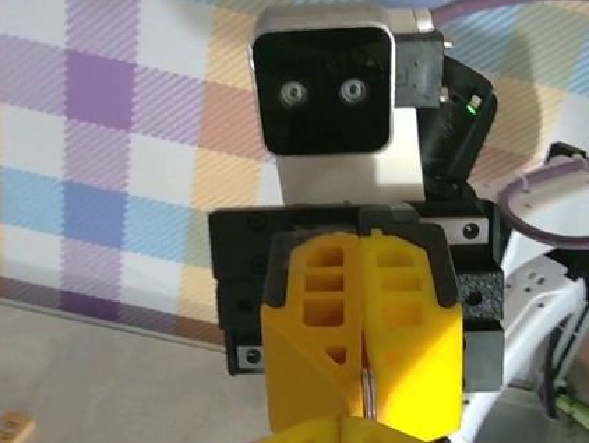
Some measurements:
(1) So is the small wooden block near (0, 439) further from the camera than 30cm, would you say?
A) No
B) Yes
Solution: B)
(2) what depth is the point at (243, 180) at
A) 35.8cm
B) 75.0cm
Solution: B)
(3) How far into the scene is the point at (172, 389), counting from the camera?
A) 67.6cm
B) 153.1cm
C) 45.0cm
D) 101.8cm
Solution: A)
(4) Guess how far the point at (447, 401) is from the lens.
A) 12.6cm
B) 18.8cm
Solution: A)
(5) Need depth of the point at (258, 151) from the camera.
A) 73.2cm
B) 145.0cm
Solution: A)
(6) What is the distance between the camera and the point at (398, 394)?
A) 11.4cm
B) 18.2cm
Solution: A)
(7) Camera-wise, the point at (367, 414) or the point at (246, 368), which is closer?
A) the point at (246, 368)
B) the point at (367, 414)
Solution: B)
